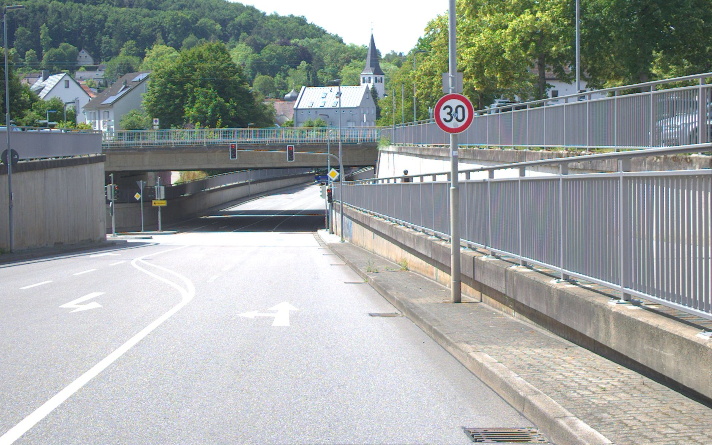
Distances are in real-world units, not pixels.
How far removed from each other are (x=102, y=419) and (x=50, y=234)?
4134 centimetres

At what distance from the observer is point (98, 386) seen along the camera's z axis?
10909mm

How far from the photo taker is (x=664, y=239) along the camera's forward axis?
1002 centimetres

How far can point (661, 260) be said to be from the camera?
397 inches

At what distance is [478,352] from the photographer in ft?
41.5

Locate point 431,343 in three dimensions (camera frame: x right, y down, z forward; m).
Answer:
(0.91, 1.45, 14.82)

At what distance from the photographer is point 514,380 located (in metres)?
10.4

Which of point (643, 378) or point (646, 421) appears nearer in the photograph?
point (646, 421)

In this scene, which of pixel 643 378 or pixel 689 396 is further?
pixel 643 378

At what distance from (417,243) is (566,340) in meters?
18.0

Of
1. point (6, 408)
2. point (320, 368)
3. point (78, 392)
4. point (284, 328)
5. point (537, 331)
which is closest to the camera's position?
point (6, 408)

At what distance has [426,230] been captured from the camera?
1144 inches

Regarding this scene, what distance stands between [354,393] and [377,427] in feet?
5.66

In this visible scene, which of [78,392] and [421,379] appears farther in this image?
[421,379]

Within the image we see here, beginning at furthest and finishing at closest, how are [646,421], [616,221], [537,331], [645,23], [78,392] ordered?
1. [645,23]
2. [537,331]
3. [616,221]
4. [78,392]
5. [646,421]

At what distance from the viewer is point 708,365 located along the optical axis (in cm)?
842

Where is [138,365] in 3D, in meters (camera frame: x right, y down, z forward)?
(-2.11, 1.44, 12.46)

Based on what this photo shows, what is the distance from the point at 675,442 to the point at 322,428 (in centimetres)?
254

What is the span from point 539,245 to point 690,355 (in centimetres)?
666

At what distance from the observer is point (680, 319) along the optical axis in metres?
10.0

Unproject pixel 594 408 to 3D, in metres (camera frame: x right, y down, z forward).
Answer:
(1.68, 1.31, 8.83)

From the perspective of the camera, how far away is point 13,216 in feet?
142

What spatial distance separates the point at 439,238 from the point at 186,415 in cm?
1608
